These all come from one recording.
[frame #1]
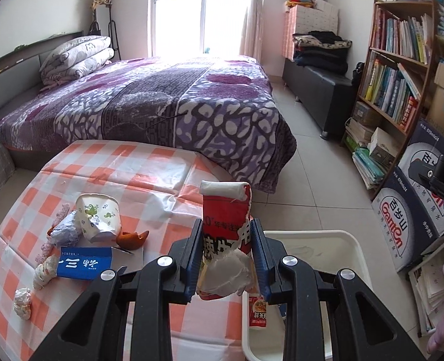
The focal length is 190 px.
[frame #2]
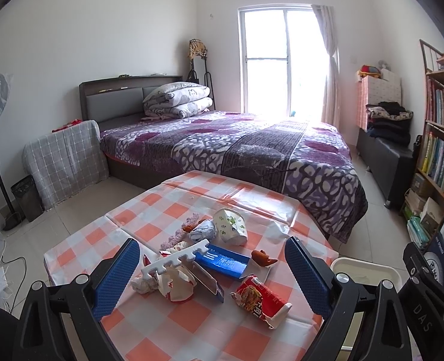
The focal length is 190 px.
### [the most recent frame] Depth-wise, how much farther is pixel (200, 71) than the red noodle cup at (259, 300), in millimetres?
2321 mm

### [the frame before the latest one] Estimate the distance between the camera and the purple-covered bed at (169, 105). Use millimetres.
492 mm

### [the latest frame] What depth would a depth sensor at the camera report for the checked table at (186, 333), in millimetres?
216 mm

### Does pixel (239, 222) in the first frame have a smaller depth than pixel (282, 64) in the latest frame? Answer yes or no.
Yes

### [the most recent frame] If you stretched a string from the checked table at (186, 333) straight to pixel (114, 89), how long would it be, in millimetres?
2115 mm

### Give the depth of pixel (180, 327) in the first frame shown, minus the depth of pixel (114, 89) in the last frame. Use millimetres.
-1368 mm

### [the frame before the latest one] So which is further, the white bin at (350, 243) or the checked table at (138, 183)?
The checked table

